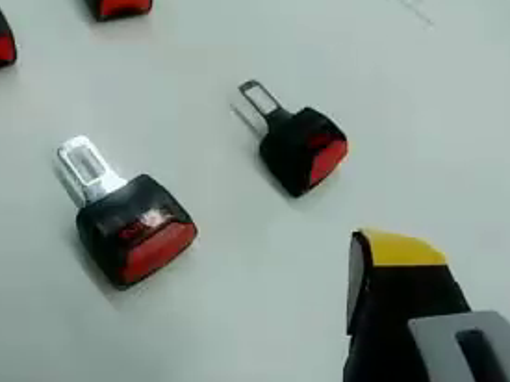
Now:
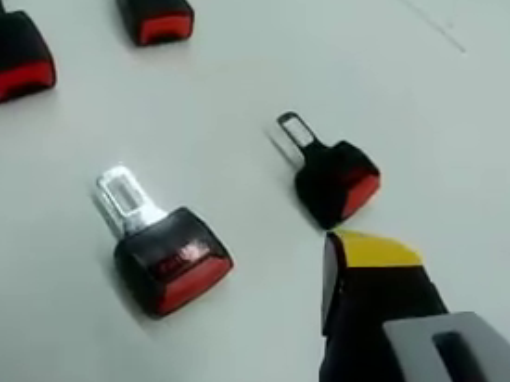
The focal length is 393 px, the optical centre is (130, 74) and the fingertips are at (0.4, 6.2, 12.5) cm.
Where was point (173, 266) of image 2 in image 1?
[134, 232]
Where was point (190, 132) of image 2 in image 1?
[151, 103]
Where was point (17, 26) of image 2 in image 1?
out of view
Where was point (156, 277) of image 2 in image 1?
[119, 244]
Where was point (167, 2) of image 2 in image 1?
out of view
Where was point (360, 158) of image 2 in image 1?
[325, 124]
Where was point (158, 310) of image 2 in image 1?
[123, 279]
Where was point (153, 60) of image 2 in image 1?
[113, 34]
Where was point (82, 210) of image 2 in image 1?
[44, 182]
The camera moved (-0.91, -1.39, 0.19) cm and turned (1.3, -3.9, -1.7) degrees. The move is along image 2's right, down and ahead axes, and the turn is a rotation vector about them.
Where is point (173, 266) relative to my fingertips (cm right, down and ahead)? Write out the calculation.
In image 1: (134, 232)
Lens distortion: too large to triangulate
Estimated depth ≈ 18.3 cm
Right of the camera ≈ 2.2 cm
Down from the camera ≈ 9.8 cm
Offset = (right, down, depth) - fingertips = (2.2, 9.8, 18.3) - (0.4, 6.2, 12.5) = (1.8, 3.6, 5.8) cm
Would the fingertips close on that exact spot? no
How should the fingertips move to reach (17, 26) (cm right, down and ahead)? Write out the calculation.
In image 1: out of view, so can't triangulate
Estimated depth ≈ 28.9 cm
Right of the camera ≈ -8.5 cm
Down from the camera ≈ -3.6 cm
Offset = (right, down, depth) - fingertips = (-8.5, -3.6, 28.9) - (0.4, 6.2, 12.5) = (-8.9, -9.8, 16.4) cm
Would the fingertips close on that exact spot? no
